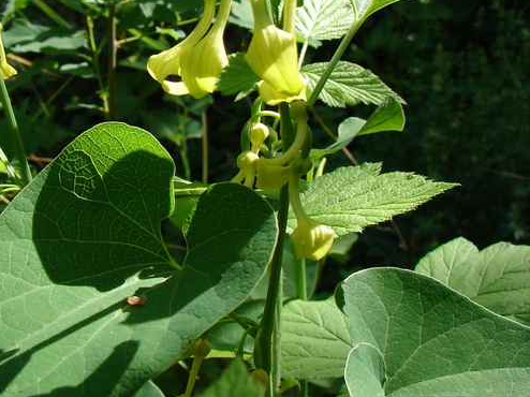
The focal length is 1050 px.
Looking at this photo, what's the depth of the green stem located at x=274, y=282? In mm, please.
roughly 214 mm
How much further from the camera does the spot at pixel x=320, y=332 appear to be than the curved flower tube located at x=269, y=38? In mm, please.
roughly 88 mm
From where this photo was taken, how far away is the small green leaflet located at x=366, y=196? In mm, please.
roughly 231 mm
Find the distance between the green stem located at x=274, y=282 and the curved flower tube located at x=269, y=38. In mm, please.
roughly 54 mm
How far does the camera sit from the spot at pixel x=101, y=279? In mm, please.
roughly 212 mm
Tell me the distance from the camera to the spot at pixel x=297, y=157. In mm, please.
roughly 206 mm
